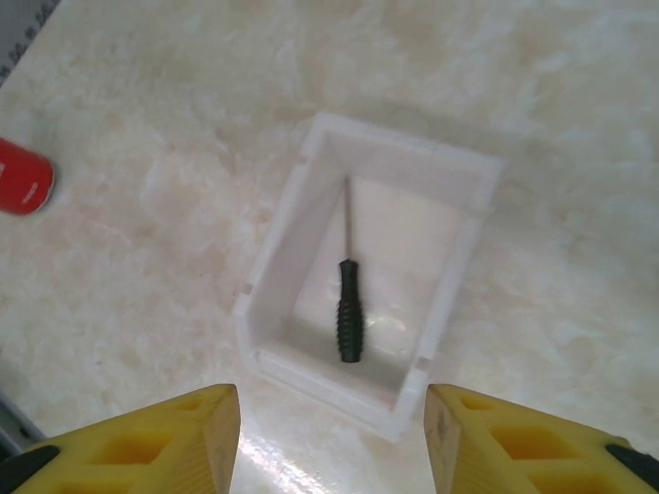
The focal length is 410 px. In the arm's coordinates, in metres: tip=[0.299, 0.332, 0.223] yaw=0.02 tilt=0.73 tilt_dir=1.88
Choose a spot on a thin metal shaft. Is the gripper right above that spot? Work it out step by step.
Thin metal shaft: at (346, 184)
Where the gripper would land: (401, 367)
Offset right in the image ~ -0.038 m
Offset up in the image ~ 0.144 m
Image right, in the arm's axes = (cos(yaw), sin(yaw)) = (cos(0.02), sin(0.02)) = (1.000, 0.020)
Image up, in the arm's axes = (-sin(yaw), cos(yaw)) = (-0.020, 1.000)
Move = offset right * image right + offset up * image up = -0.038 * (1.000, 0.020) + 0.144 * (-0.020, 1.000) = (-0.041, 0.143) m
New position = tip + move = (0.299, 0.332) + (-0.041, 0.143) = (0.258, 0.475) m
Distance to move = sqrt((-0.041)**2 + 0.143**2) = 0.149 m
Lined up (within 0.02 m)? 0.149 >= 0.02, so no
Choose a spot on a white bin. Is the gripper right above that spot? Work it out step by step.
White bin: at (422, 192)
Where the gripper would land: (401, 367)
Offset right in the image ~ 0.022 m
Offset up in the image ~ 0.123 m
Image right, in the arm's axes = (cos(yaw), sin(yaw)) = (cos(0.02), sin(0.02)) = (1.000, 0.020)
Image up, in the arm's axes = (-sin(yaw), cos(yaw)) = (-0.020, 1.000)
Move = offset right * image right + offset up * image up = 0.022 * (1.000, 0.020) + 0.123 * (-0.020, 1.000) = (0.020, 0.123) m
New position = tip + move = (0.299, 0.332) + (0.020, 0.123) = (0.319, 0.455) m
Distance to move = sqrt(0.020**2 + 0.123**2) = 0.125 m
Lined up (within 0.02 m)? 0.125 >= 0.02, so no
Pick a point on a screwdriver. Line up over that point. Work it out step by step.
Screwdriver: at (348, 313)
Where the gripper would land: (401, 367)
Offset right in the image ~ -0.036 m
Offset up in the image ~ 0.039 m
Image right, in the arm's axes = (cos(yaw), sin(yaw)) = (cos(0.02), sin(0.02)) = (1.000, 0.020)
Image up, in the arm's axes = (-sin(yaw), cos(yaw)) = (-0.020, 1.000)
Move = offset right * image right + offset up * image up = -0.036 * (1.000, 0.020) + 0.039 * (-0.020, 1.000) = (-0.037, 0.038) m
New position = tip + move = (0.299, 0.332) + (-0.037, 0.038) = (0.262, 0.370) m
Distance to move = sqrt((-0.037)**2 + 0.038**2) = 0.053 m
Lined up to begin with (within 0.02 m)? 0.053 >= 0.02, so no
